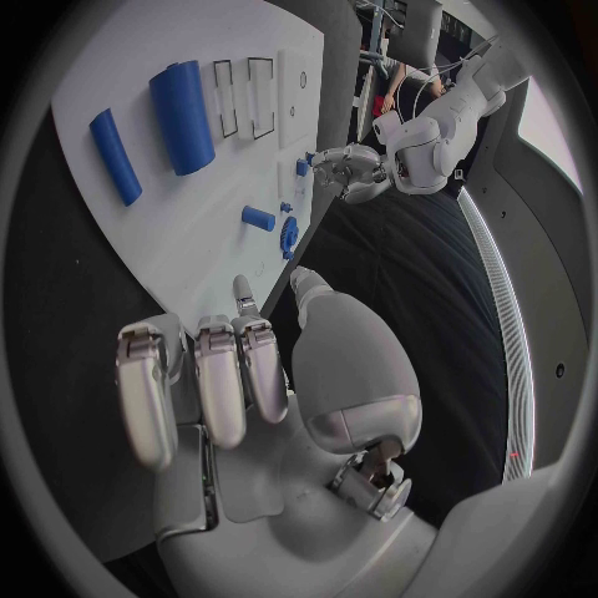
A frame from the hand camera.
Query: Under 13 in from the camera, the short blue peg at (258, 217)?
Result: yep
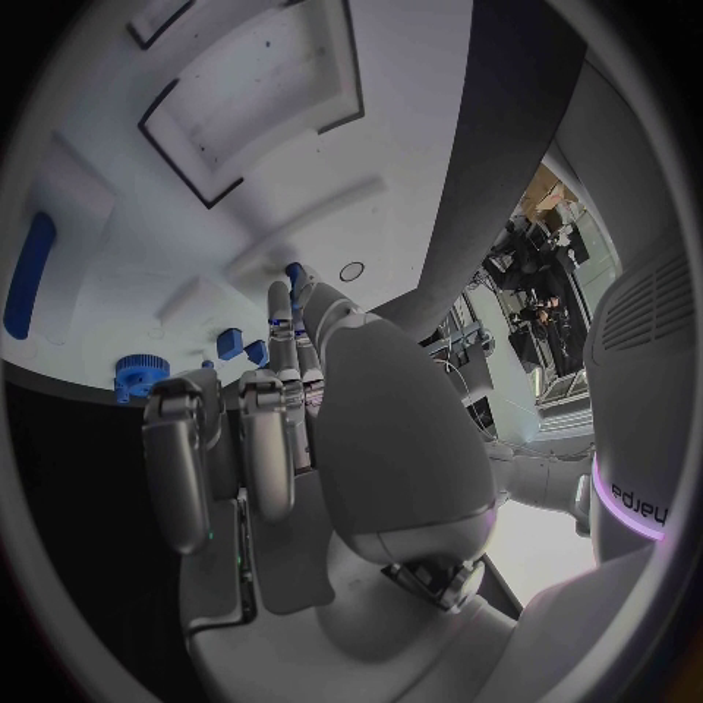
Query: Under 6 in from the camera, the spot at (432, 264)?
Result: nope
